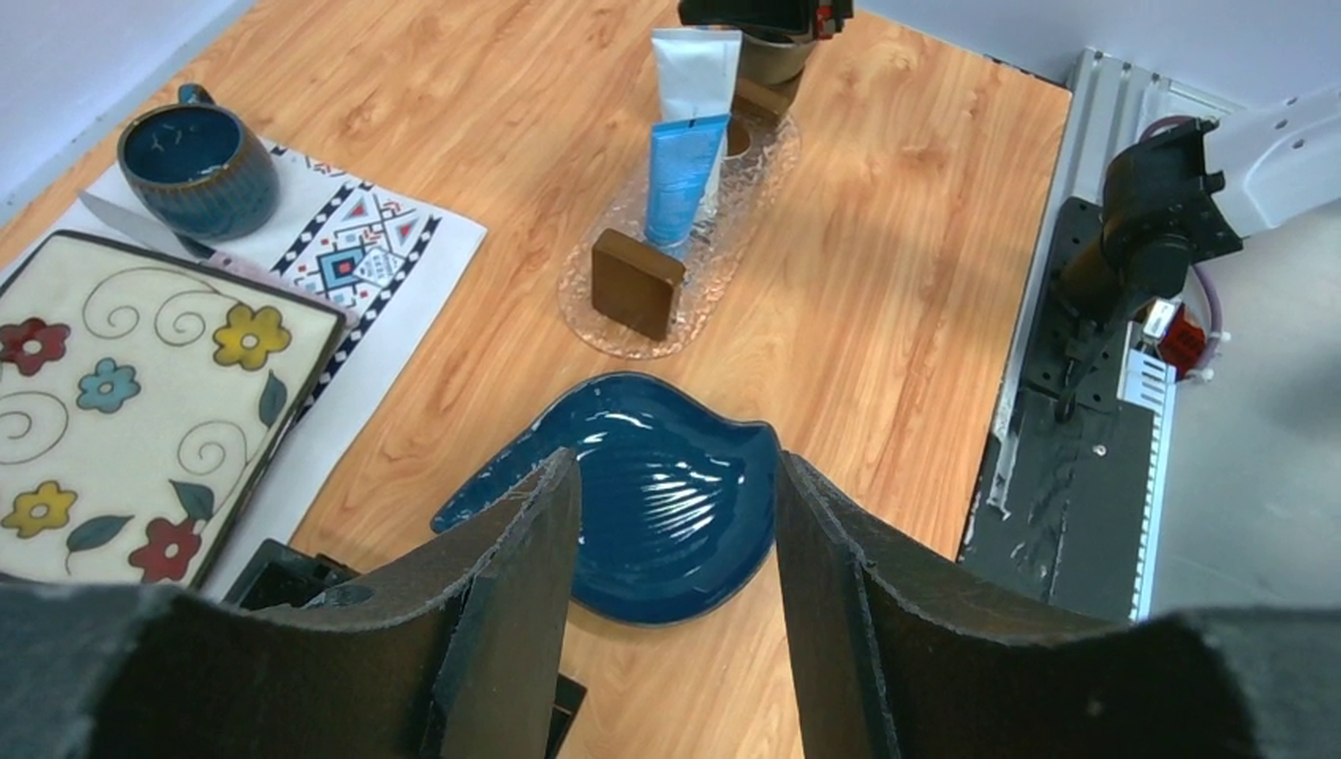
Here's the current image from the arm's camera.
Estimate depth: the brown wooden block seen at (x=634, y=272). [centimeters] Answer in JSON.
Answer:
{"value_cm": 43.4}
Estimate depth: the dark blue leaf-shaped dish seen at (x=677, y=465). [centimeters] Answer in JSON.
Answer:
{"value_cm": 43.7}
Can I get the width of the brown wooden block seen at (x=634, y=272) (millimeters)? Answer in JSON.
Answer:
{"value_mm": 60}
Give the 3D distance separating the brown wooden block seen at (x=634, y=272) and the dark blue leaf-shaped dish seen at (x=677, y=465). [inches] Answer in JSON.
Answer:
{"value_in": 4.9}
